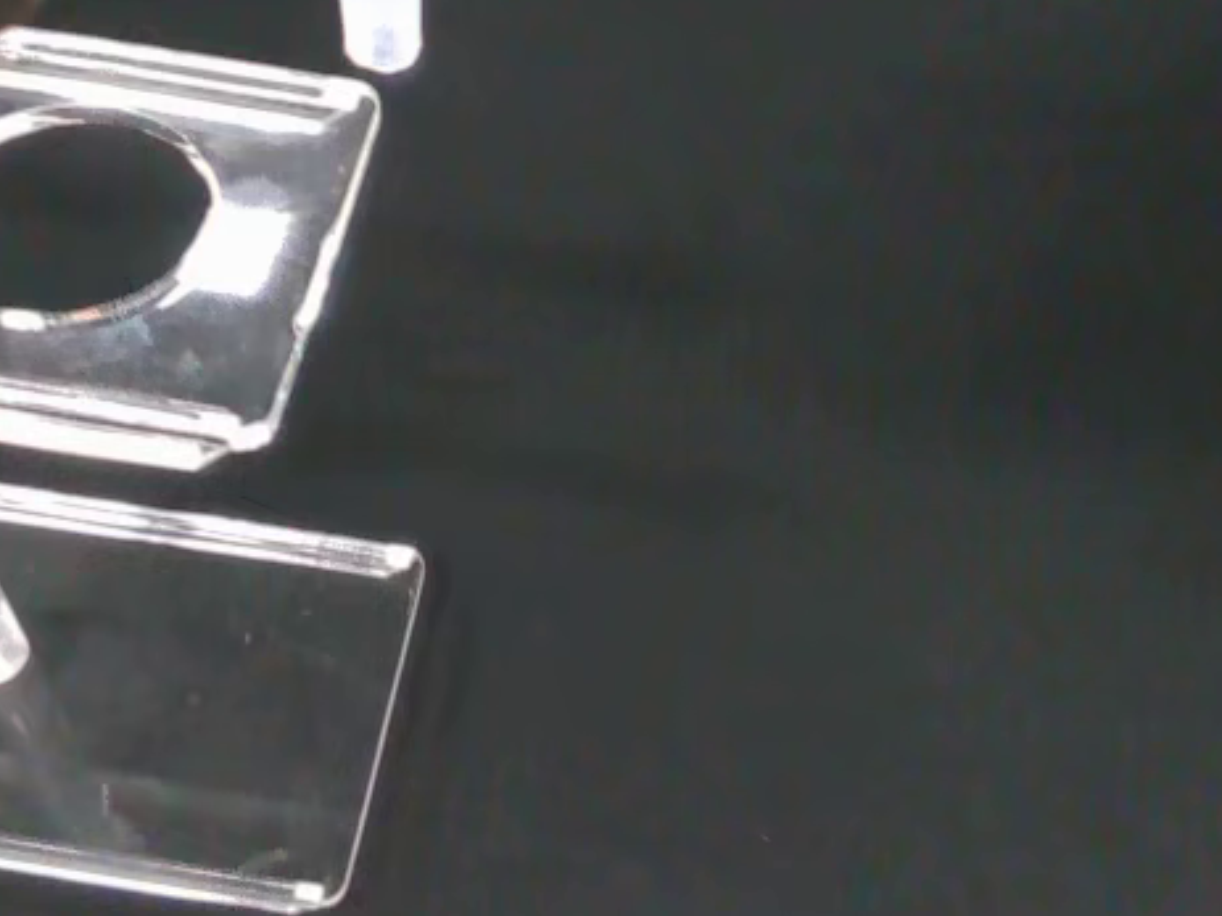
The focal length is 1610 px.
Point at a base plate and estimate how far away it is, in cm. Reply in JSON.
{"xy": [180, 745], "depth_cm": 39.7}
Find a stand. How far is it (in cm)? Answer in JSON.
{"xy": [135, 698], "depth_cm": 40.4}
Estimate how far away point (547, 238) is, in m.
0.502
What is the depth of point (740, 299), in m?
0.490
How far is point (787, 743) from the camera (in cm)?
40.7
